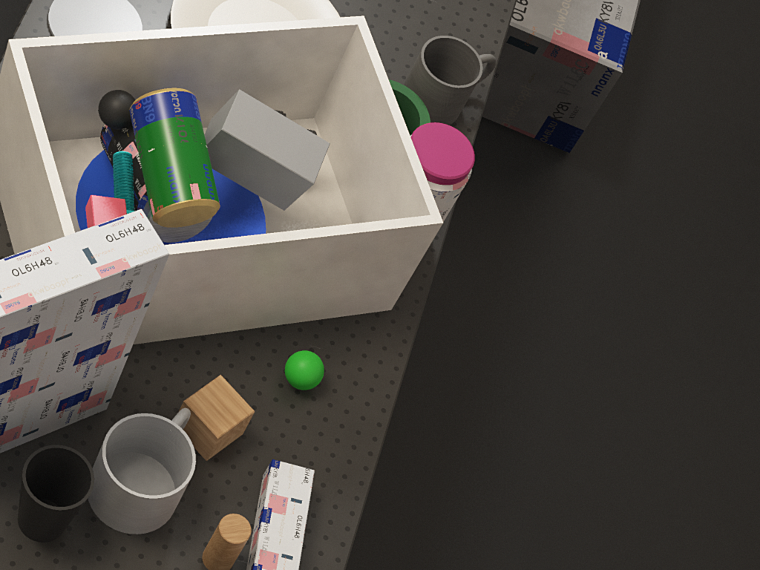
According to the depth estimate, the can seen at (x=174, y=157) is 6 feet from the camera.
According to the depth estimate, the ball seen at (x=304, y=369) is 7 feet from the camera.
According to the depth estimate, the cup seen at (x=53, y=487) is 6 feet from the camera.
